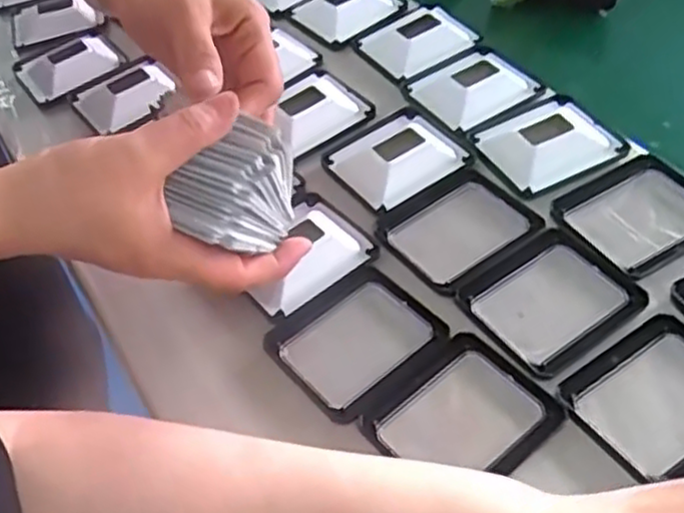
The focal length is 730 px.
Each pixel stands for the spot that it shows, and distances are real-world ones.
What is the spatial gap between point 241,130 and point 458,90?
0.22m

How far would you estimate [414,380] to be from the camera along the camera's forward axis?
381 millimetres

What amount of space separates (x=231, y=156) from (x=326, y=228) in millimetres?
103

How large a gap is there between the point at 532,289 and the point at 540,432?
0.09m

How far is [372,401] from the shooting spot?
1.227 feet

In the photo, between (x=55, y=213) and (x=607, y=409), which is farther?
(x=607, y=409)

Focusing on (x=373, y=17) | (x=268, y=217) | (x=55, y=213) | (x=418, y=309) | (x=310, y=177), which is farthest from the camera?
(x=373, y=17)

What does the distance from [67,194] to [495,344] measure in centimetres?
22.8

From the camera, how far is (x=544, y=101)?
515 mm

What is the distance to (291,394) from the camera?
0.38 metres

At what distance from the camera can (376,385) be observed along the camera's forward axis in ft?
1.25

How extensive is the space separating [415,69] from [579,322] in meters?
0.24

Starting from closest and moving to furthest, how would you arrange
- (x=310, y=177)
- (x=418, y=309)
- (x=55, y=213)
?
(x=55, y=213), (x=418, y=309), (x=310, y=177)

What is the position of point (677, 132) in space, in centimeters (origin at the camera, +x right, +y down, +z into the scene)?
(22.5, -8.3, 51.8)

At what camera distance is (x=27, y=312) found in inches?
14.33

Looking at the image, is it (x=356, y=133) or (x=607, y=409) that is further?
(x=356, y=133)

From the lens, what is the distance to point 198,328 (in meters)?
0.41

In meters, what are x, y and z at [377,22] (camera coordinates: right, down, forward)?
(0.027, -0.187, 0.598)

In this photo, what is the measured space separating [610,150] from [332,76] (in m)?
0.20

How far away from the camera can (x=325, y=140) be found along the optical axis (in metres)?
0.51

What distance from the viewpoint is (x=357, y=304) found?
0.41m

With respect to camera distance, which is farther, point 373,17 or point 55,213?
point 373,17

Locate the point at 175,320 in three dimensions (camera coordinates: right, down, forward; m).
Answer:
(-0.093, 0.036, 0.405)
